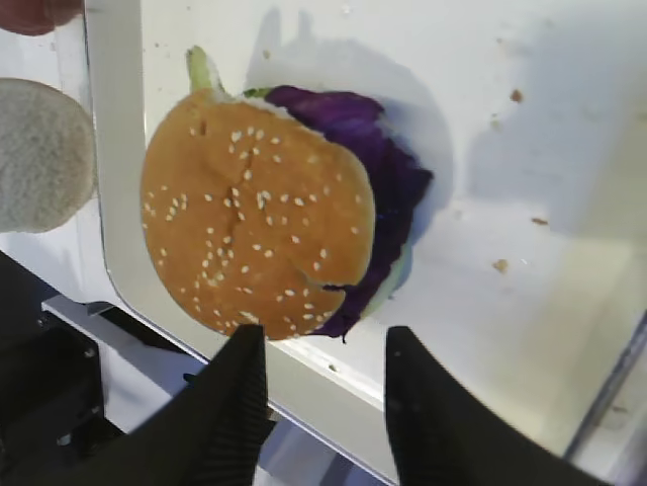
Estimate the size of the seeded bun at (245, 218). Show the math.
Actual size ~ 8.8 cm
Edges: (144, 167), (362, 277)
Apparent size = sqrt((362 - 144)**2 + (277 - 167)**2) = 244 px
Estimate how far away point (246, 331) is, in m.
0.113
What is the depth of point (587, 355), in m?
0.173
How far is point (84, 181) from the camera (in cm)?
29.0
